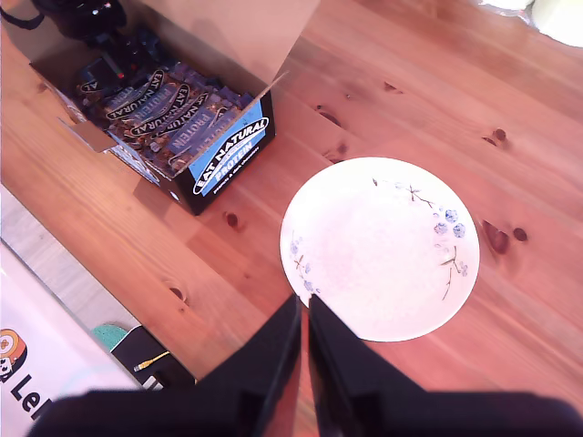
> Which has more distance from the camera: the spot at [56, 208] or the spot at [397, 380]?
the spot at [56, 208]
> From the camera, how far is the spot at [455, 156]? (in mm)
490 millimetres
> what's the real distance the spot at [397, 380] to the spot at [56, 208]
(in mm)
494 millimetres
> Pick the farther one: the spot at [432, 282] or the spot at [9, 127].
the spot at [9, 127]
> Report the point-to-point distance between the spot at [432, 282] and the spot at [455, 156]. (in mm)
167 millimetres
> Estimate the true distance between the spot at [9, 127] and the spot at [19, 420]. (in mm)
360 millimetres
